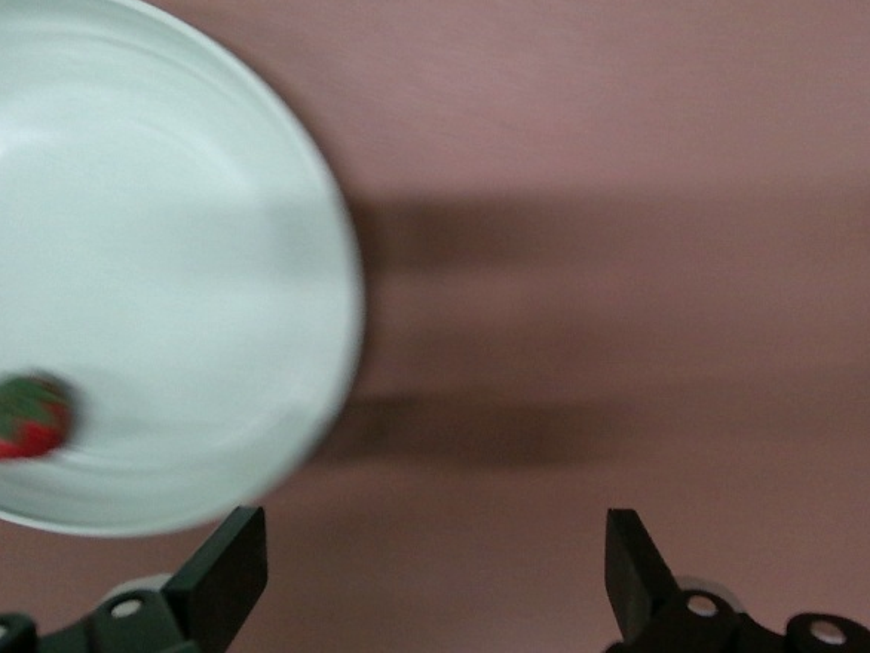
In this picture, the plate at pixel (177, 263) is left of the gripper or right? Left
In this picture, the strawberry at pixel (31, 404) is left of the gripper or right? Left
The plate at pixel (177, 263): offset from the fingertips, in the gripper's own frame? Left by 10.2 cm, up by 7.2 cm, forward by 6.0 cm
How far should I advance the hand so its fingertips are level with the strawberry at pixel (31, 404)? Roughly 5.4 cm
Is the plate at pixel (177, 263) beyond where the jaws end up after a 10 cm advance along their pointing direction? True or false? False
